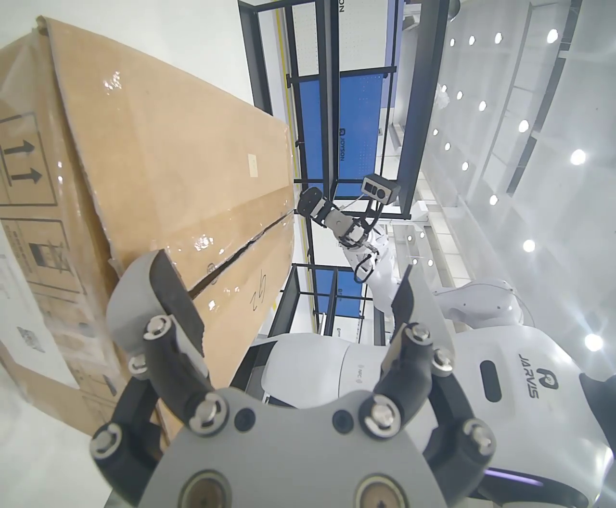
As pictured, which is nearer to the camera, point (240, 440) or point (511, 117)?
point (240, 440)

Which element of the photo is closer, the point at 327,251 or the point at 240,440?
the point at 240,440

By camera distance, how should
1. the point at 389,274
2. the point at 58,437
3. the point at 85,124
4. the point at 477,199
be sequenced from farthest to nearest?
1. the point at 477,199
2. the point at 389,274
3. the point at 58,437
4. the point at 85,124

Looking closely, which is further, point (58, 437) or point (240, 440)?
point (58, 437)

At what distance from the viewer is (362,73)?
7.600 feet

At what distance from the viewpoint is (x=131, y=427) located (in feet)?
0.207

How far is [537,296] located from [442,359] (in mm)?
5360

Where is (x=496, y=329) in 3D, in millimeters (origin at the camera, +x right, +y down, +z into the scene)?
(392, 137, 425)

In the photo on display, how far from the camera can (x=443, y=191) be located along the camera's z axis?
5.445m

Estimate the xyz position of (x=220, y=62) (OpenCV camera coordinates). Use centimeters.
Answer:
(-14.0, -37.1, 41.8)

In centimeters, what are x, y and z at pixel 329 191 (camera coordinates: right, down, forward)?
(15.1, -28.7, 98.7)

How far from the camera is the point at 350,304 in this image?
3.598m

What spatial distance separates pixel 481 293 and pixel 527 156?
16.643 feet

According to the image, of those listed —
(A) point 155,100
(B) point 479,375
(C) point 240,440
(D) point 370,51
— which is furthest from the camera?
(D) point 370,51

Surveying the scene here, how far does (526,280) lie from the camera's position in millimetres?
3798

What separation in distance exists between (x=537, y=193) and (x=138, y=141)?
5648 millimetres

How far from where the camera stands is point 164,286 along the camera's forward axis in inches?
3.41

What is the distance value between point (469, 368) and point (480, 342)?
0.058 meters

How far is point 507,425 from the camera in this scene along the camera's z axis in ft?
0.996

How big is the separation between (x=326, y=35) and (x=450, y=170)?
615.2cm

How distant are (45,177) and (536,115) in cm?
567.1

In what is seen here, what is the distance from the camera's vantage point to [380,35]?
2.082 metres

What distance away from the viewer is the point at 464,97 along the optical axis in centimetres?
473.3
